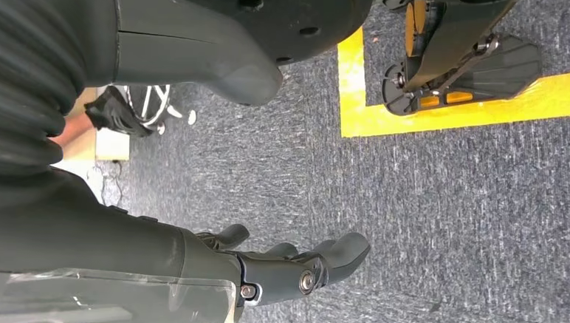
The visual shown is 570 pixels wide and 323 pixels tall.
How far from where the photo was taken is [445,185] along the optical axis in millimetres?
577

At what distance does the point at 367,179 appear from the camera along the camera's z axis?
0.676 meters

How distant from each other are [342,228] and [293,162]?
0.206 metres

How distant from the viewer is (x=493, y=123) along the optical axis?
1.739 feet

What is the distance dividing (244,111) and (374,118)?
399 millimetres

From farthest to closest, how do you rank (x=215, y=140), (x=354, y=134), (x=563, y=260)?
(x=215, y=140) > (x=354, y=134) > (x=563, y=260)

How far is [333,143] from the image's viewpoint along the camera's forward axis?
28.71 inches

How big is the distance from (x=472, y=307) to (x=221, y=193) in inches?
27.67

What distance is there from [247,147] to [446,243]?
0.556m

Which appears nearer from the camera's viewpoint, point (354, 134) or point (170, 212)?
point (354, 134)

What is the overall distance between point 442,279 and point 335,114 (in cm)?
39.5

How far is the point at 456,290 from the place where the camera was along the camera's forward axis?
22.28 inches

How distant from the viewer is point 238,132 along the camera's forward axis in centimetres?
93.6

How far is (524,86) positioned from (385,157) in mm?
254

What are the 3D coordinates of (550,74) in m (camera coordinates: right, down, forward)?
(0.403, -0.132, 0.485)

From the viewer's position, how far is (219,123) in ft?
3.254

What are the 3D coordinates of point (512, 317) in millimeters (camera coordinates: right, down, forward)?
(370, 254, 514)

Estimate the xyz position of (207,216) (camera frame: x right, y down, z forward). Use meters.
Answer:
(-0.256, 0.180, 1.039)

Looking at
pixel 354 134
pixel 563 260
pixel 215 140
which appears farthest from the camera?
pixel 215 140

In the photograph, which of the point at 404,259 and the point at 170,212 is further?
the point at 170,212

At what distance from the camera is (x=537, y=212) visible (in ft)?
1.618

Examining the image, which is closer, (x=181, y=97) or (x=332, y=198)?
(x=332, y=198)

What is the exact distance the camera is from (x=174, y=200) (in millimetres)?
1163
